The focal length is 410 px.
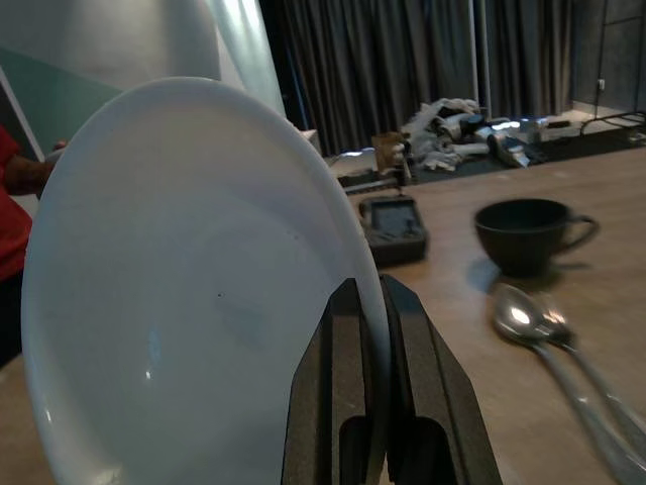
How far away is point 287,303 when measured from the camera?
0.420 feet

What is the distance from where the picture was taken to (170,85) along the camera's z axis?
114 mm

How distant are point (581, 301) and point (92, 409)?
0.393 metres

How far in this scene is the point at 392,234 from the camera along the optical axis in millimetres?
532

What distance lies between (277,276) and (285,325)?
16mm

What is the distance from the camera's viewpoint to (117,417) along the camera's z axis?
0.492 feet

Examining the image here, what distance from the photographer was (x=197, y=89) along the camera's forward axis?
0.364 ft

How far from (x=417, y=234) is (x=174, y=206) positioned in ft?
1.350

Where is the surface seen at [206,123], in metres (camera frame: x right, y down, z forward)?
(-0.033, -0.033, 0.121)

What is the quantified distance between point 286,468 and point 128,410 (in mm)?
115

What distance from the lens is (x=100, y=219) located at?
0.149m

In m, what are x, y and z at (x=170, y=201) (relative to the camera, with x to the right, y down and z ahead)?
(-0.053, -0.012, 0.148)

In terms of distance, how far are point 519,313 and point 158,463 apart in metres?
0.319

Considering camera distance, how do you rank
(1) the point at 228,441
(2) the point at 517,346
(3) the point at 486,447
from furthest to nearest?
(2) the point at 517,346 > (1) the point at 228,441 > (3) the point at 486,447

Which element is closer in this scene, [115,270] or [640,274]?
[115,270]

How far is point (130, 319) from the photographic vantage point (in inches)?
6.21

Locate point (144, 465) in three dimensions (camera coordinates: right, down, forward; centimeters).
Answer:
(-6.0, 7.9, 14.2)

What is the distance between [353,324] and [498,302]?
355mm

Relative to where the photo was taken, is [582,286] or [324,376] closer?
[324,376]

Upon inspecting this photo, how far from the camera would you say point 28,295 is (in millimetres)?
148

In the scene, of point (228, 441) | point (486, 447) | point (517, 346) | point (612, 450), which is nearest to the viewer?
point (486, 447)

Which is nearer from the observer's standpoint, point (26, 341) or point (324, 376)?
point (324, 376)

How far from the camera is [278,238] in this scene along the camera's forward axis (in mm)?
130
